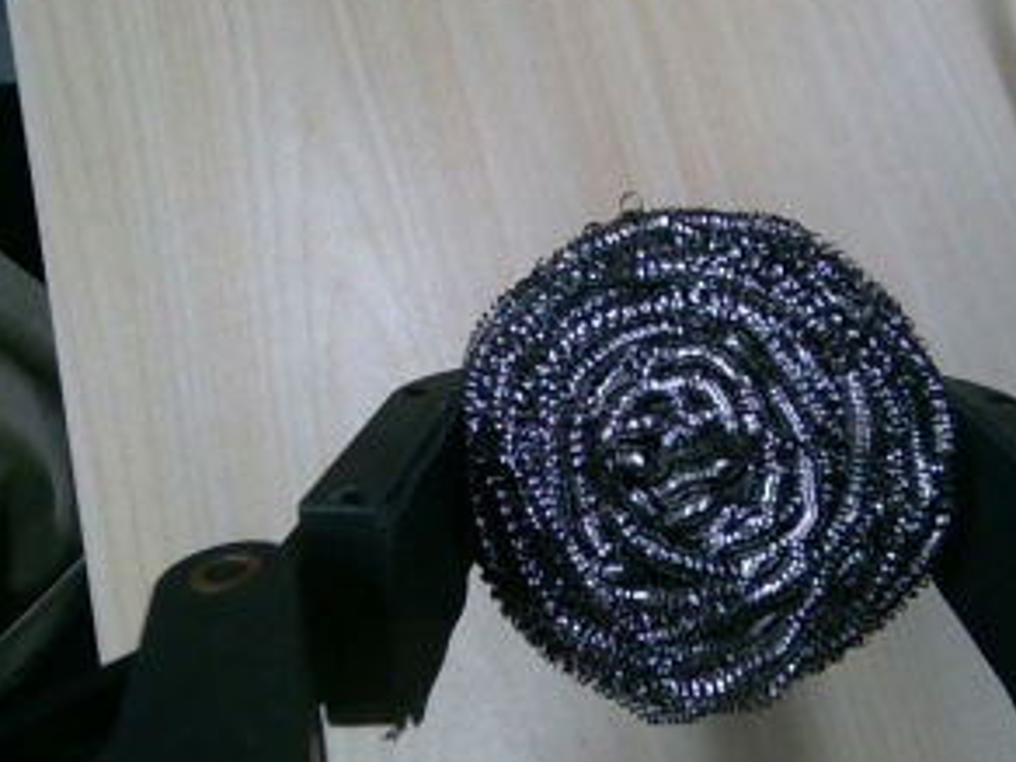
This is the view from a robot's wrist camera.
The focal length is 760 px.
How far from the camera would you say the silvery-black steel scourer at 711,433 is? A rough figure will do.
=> 7 centimetres
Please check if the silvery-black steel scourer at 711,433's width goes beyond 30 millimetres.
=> yes
